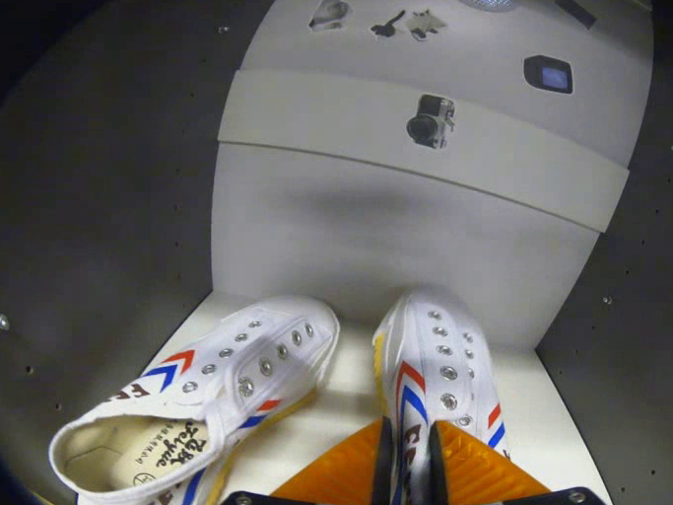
Next: pixel (492, 478) or the back wall near (403, 240), which is closer to the camera?
pixel (492, 478)
What's the camera depth reading for the crossbar near (324, 122), in centimeters?
21.9
Check whether the distance from the camera to pixel (570, 470) exceeds 30 cm.
no
Distance from camera: which is greater, pixel (366, 476) or pixel (177, 170)?
pixel (177, 170)
The crossbar near (324, 122) and pixel (559, 422): distance, in centimeters?
31.6
What distance separates pixel (424, 183) from the camera, in centimeters?
22.5
